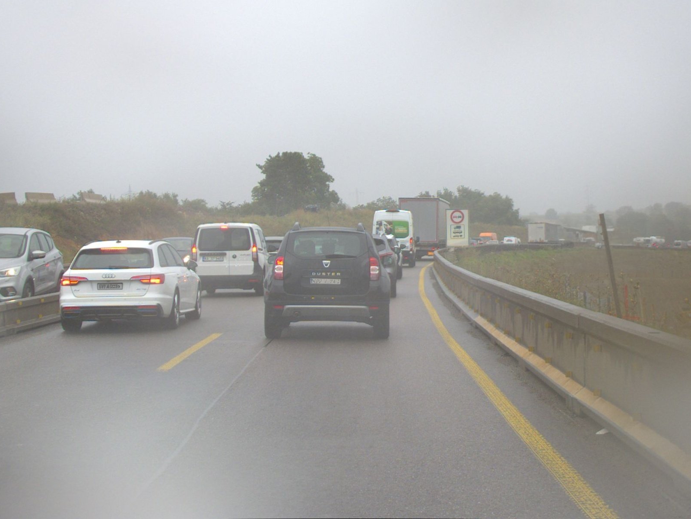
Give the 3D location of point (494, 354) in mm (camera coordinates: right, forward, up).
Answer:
(1440, 14302, -913)

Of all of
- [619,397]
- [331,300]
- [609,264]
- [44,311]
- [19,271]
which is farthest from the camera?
[19,271]

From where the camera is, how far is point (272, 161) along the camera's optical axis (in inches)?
799

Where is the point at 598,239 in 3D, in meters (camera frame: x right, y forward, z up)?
(2.43, 14.19, 0.19)

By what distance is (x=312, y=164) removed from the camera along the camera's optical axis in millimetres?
20426

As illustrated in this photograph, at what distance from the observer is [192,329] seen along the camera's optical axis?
22.6m

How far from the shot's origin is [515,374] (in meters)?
14.3

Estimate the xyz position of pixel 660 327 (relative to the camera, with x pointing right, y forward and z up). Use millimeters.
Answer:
(2997, 14095, -642)

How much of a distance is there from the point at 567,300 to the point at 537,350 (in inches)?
47.3

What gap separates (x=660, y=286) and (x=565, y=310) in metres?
0.93

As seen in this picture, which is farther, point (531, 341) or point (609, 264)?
point (531, 341)

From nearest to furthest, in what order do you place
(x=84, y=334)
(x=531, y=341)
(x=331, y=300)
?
(x=531, y=341) < (x=331, y=300) < (x=84, y=334)

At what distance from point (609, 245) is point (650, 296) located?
623 mm

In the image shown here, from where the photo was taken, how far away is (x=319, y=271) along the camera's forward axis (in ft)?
66.9

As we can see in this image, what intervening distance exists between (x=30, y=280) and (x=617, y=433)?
18062 mm

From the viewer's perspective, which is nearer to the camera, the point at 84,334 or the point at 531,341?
the point at 531,341

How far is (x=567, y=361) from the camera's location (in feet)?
46.3

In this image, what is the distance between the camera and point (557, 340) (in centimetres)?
1422

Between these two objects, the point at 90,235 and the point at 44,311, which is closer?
the point at 90,235

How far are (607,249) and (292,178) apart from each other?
7065 mm

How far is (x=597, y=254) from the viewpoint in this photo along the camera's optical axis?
46.6 ft

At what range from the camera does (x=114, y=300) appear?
22009mm

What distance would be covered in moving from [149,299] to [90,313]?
918 mm
